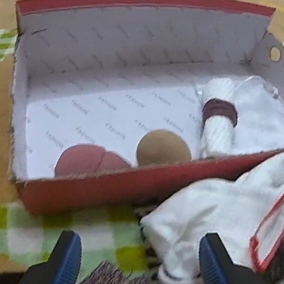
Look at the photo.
### How long is the tan ball at (162,146) physically? Reply in plain English.
I'd say 1.5 inches.

### What's the range from the camera to the white cloth at (267,117)? Reply in plain English.
Approximately 11.2 inches.

### depth of the white red-trimmed sock at (218,215)
Reply in plain English.
Approximately 6.5 inches.

